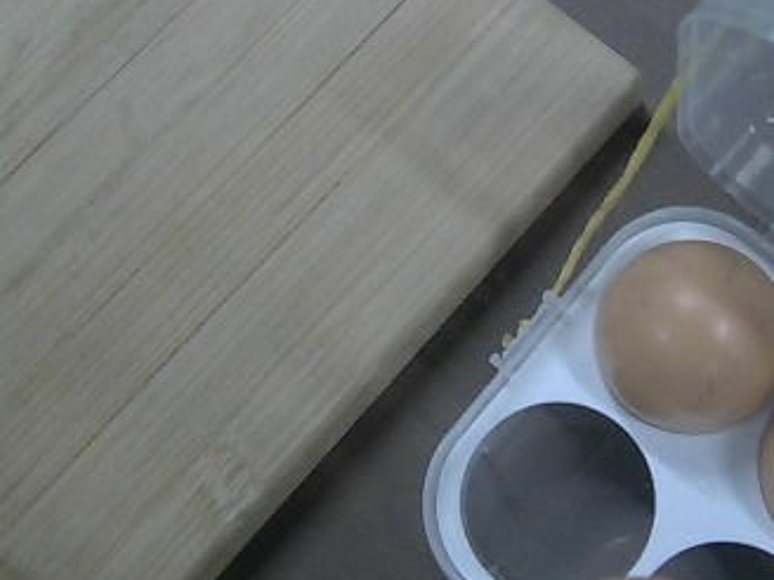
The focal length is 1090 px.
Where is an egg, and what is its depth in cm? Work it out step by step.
Location: (692, 321)
Edge pixels: (691, 241), (691, 432)
Size in the image = 432 − 241 = 191 px
Real size ≈ 4.2 cm
Depth = focal length × real size / size in the image = 1090 × 4.2 / 191 = 24.0 cm
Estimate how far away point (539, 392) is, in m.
0.25
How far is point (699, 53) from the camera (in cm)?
19.1
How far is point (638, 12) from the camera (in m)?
0.31
